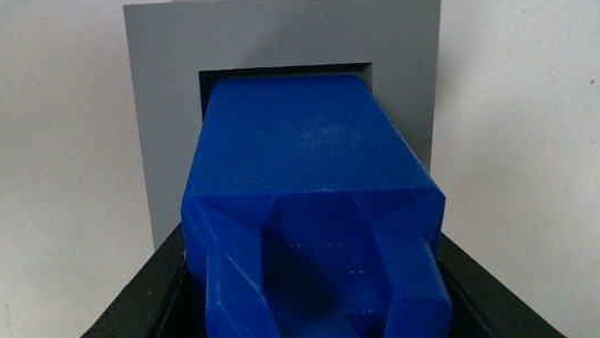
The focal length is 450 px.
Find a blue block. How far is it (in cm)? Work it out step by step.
Position in the image: (312, 210)
Edges: (184, 233), (439, 233)
Span in the image = 439 - 184 = 255 px
Real span ≈ 4.2 cm
Depth = focal length × real span / span in the image = 450 × 4.2 / 255 = 7.4 cm
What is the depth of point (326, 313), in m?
0.075
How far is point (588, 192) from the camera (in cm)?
23.6
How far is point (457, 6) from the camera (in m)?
0.207
